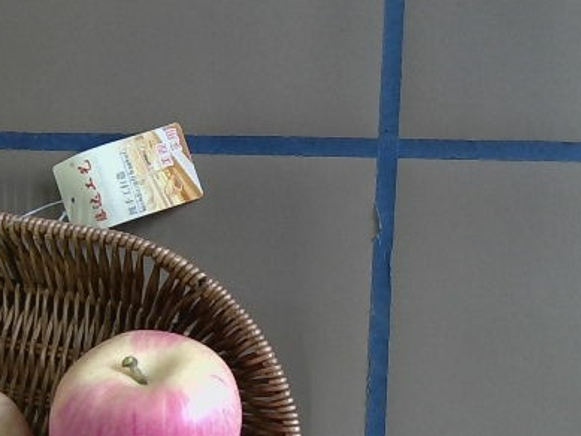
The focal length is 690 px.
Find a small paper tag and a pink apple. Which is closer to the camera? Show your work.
Small paper tag: pixel (127, 179), depth: about 36.0 cm
Pink apple: pixel (147, 411), depth: about 27.4 cm
Depths: 27.4 < 36.0
Closer: pink apple
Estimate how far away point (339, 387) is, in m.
0.352
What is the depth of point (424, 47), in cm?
35.2
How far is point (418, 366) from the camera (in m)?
0.348
